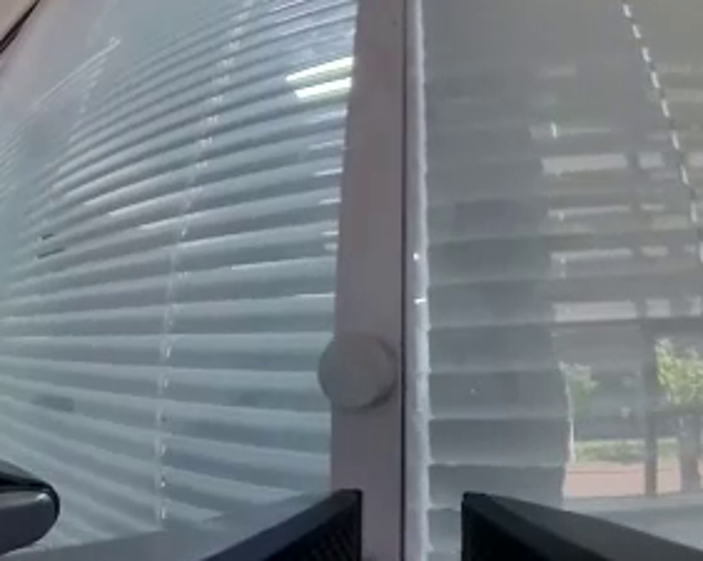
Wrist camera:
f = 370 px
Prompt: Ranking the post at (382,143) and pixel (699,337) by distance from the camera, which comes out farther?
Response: The post at (382,143)

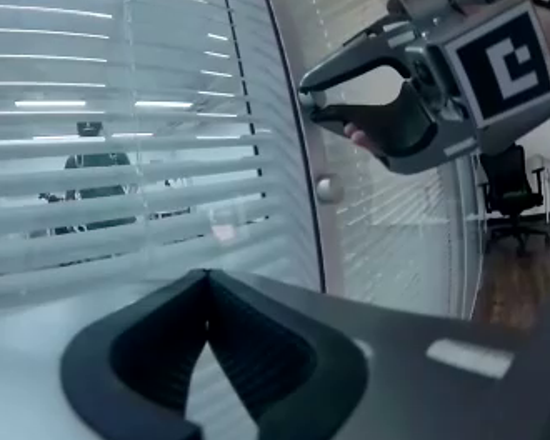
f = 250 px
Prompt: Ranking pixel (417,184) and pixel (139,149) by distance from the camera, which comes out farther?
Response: Pixel (417,184)

